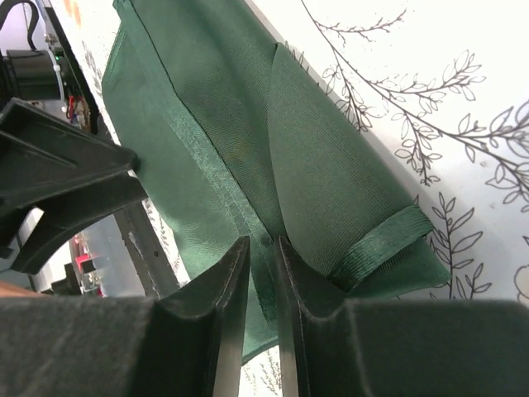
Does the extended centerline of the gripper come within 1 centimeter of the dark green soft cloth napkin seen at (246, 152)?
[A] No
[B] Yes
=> [A]
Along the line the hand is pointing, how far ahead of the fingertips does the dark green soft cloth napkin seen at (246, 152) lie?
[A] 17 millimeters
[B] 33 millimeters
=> [B]
